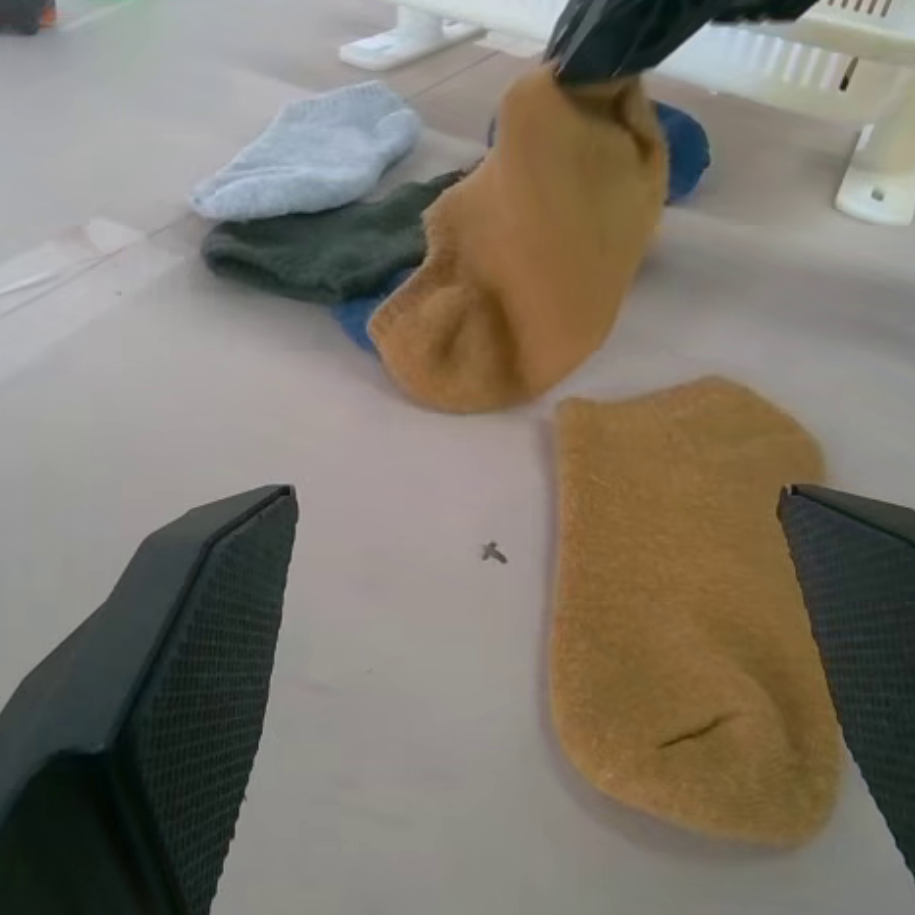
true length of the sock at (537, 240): 4.5 in
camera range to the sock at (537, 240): 9.7 in
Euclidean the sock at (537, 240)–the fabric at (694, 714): 5.8 in
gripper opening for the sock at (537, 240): 2.7 in
